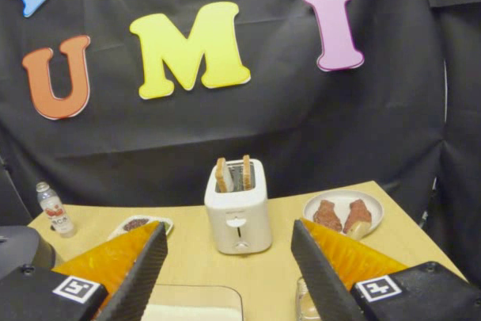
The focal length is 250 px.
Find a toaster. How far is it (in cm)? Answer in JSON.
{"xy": [236, 209], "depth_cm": 46.0}
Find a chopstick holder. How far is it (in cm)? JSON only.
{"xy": [307, 311], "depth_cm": 26.6}
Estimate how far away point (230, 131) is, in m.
0.81
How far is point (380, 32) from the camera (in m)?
0.73
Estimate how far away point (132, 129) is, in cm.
80.2
